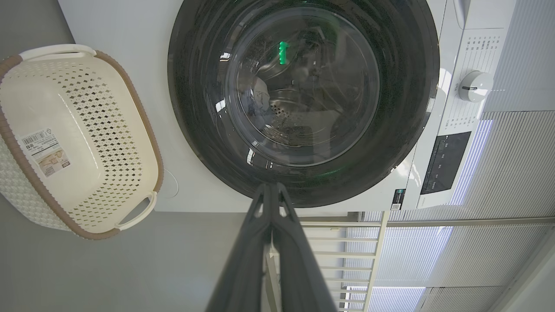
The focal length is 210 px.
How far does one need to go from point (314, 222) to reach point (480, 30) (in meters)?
1.562

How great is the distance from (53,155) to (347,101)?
1.858 ft

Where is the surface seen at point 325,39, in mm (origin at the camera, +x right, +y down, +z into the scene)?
(92, -205, 387)

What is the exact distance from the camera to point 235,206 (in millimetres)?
557

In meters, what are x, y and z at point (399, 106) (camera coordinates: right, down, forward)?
(0.218, -0.078, 0.370)

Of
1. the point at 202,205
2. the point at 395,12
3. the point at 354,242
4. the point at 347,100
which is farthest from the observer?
the point at 354,242

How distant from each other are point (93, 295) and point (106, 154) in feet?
1.009

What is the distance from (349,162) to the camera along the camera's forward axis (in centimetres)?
43.6

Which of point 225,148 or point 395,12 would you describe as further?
point 225,148

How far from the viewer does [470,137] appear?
42.6cm

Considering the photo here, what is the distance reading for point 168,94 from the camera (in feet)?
1.420

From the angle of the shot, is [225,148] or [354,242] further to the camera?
[354,242]

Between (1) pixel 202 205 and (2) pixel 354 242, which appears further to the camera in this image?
(2) pixel 354 242

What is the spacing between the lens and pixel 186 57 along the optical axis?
0.365 metres

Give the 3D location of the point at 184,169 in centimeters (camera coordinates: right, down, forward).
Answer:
(-22.4, 4.5, 52.0)

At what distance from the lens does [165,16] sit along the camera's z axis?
1.195 feet

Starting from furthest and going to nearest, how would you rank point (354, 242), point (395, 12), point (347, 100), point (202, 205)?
point (354, 242)
point (202, 205)
point (347, 100)
point (395, 12)

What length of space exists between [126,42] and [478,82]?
0.648 meters

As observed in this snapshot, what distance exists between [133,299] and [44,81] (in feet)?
1.825

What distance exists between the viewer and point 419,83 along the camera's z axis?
1.115 feet

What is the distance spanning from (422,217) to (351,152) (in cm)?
152.4

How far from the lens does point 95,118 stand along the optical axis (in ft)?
1.420

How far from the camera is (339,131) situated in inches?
17.30
